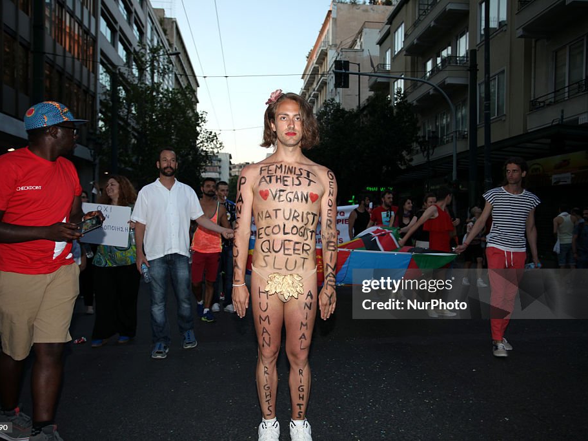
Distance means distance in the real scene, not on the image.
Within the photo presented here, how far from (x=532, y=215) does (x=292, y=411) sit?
13.2ft

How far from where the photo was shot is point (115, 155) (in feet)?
72.2

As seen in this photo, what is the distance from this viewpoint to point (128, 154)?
2904cm

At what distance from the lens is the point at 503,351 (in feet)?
18.5

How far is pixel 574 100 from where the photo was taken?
53.7 ft

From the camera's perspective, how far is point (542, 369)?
527cm

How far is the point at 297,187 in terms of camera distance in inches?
135

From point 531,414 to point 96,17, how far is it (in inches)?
1392

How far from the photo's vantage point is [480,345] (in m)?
6.19

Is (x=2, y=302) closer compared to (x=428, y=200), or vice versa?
(x=2, y=302)

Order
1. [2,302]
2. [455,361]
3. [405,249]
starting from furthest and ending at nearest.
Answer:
[405,249] → [455,361] → [2,302]

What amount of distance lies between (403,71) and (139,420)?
32.4 metres

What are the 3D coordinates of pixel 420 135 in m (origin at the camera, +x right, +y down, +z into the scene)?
(7.30, -4.92, 31.74)

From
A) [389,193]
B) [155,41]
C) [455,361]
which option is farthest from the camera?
[155,41]

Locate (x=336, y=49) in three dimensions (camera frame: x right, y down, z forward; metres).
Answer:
(5.13, -20.59, 66.06)

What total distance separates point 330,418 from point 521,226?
325 cm

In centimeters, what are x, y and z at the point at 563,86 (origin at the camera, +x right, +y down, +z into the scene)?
(870, -434, 1782)

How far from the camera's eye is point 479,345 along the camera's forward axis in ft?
20.3

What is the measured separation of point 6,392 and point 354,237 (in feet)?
28.1

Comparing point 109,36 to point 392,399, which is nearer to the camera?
point 392,399

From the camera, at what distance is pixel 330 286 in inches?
137

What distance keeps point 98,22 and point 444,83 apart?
21634 millimetres

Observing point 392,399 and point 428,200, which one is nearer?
point 392,399
